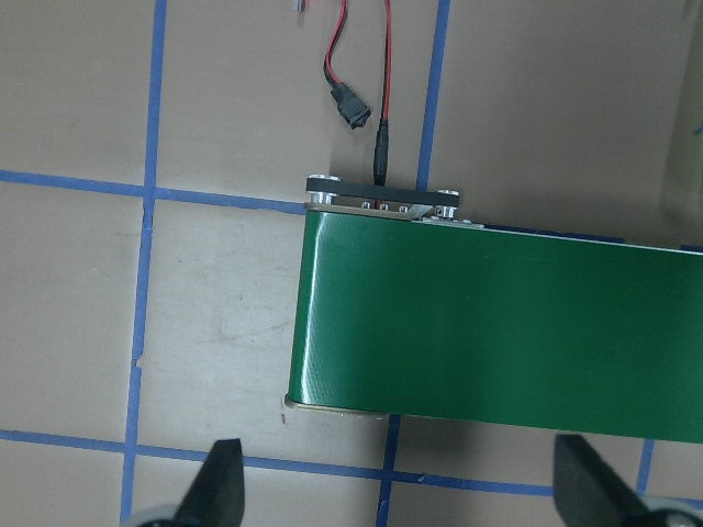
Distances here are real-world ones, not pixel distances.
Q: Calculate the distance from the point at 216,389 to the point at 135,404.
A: I'd say 77mm.
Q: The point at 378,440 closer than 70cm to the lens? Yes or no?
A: Yes.
